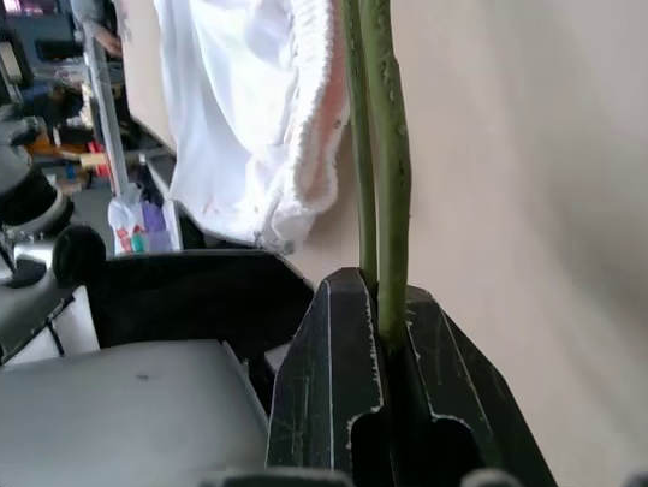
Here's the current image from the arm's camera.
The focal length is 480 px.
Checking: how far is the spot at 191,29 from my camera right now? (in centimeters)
31.5 cm

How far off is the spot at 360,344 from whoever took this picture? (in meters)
0.065 m

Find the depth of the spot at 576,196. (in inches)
4.5 in

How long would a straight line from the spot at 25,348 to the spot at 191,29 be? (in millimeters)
301 mm

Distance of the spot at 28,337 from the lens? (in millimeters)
413 mm

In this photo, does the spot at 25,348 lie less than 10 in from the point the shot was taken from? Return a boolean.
false

